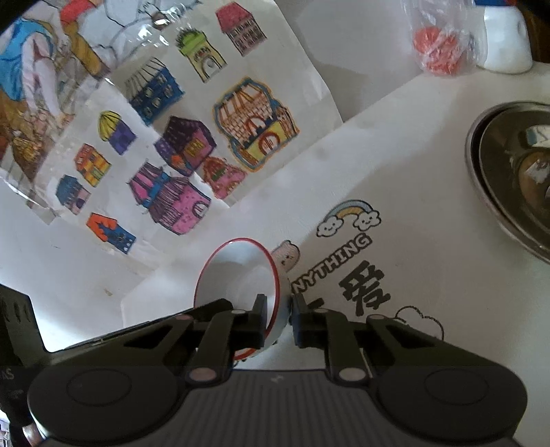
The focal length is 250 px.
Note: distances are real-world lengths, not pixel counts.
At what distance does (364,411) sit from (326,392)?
0.40 inches

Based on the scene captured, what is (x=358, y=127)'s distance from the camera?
0.938 ft

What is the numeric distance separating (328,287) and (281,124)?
206 mm

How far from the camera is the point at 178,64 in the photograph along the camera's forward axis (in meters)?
0.21

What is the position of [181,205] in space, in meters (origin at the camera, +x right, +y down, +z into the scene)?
(-0.130, -0.046, 0.326)

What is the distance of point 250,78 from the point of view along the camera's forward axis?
0.25m

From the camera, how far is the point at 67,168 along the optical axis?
0.764ft

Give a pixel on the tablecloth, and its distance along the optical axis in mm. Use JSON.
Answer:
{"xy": [430, 274], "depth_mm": 154}

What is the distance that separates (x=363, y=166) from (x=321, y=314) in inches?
7.63

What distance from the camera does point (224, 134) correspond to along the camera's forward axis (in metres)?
0.28

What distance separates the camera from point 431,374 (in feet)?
0.16

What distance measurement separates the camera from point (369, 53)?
0.26 meters

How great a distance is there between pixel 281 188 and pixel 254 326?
8.94 inches

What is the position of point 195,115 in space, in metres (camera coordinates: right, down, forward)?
(-0.094, -0.143, 0.259)

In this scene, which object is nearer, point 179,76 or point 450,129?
point 450,129

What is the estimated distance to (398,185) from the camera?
0.687 feet

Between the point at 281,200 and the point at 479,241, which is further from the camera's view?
the point at 281,200

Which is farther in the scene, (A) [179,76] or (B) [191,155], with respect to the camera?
(B) [191,155]
